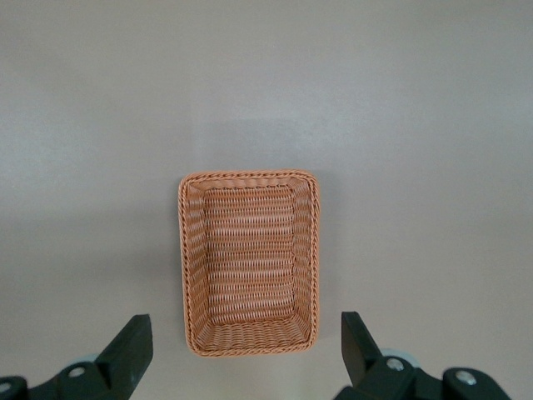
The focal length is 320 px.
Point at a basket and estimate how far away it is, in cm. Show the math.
Pixel: (248, 222)
Edges: (247, 171), (254, 353)
Size in pixels = √((254 − 247)² + (353 − 171)²) = 182 px
Real size ≈ 33.3 cm
Distance from the camera = focal length × real size / size in pixels = 320 × 33.3 / 182 = 58.5 cm
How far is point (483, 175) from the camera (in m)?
0.630
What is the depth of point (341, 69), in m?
0.589
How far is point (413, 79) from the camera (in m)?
0.598
